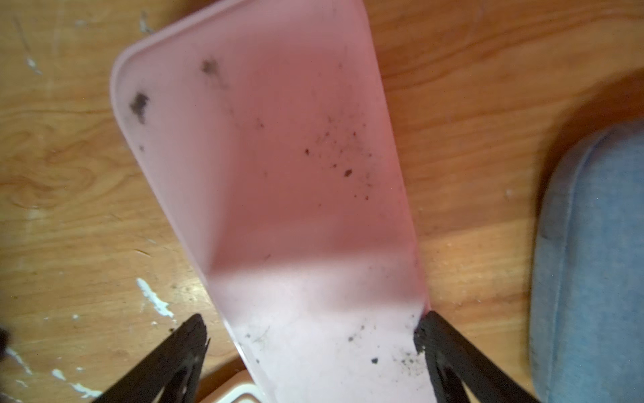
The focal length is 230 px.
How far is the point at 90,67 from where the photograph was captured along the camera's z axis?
9.5cm

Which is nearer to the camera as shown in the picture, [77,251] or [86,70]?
[86,70]

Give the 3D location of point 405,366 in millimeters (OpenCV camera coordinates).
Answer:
(42, 74, 104)

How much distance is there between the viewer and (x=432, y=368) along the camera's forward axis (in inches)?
3.44

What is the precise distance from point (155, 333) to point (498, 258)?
0.203m

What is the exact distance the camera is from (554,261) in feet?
0.354

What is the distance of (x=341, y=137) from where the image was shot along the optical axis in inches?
3.07

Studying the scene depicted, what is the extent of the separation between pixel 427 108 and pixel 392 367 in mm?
112

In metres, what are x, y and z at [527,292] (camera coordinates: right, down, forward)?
(0.123, 0.053, 0.129)

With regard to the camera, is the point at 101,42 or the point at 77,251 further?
the point at 77,251

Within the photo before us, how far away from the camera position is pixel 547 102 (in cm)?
10.0

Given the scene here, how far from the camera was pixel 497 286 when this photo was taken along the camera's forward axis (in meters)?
0.128

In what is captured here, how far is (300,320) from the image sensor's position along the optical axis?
3.77 inches

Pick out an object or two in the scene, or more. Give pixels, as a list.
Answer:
- pink flat case (278,175)
- blue-grey pouch (592,261)

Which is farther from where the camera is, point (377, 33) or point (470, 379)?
point (377, 33)

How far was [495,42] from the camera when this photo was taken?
0.094 meters

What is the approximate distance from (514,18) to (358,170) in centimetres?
8.9

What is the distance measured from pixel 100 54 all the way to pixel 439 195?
162 mm
